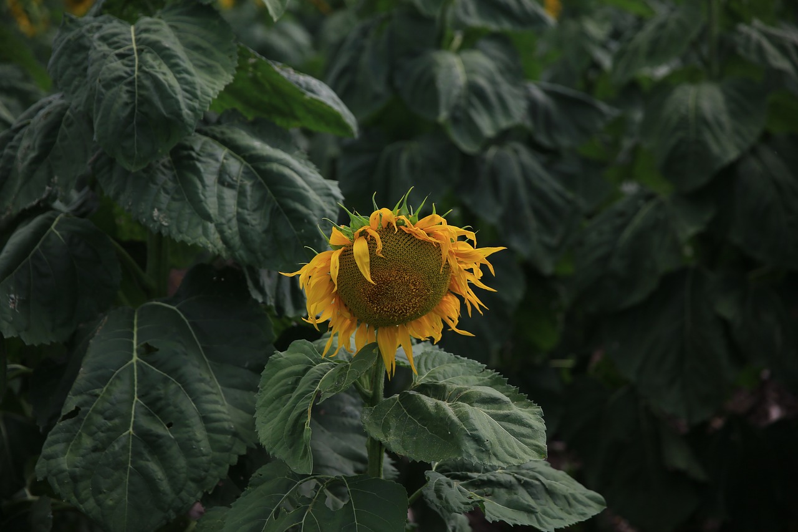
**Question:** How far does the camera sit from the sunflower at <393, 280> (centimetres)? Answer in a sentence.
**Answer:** The distance from the camera to the sunflower at <393, 280> is 96.9 cm.

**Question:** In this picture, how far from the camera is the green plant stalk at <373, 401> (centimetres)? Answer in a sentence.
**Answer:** The camera sees the green plant stalk at <373, 401> at a depth of 106.4 cm.

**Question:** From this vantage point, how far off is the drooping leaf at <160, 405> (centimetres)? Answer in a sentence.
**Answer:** The drooping leaf at <160, 405> appears at a camera distance of 112.3 cm.

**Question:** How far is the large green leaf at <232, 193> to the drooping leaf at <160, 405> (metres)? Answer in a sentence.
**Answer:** The Euclidean distance from the large green leaf at <232, 193> to the drooping leaf at <160, 405> measures 0.227 m.

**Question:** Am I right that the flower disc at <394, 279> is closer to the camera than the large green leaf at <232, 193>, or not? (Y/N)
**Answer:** Y

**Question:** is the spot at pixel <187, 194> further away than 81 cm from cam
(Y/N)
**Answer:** Y

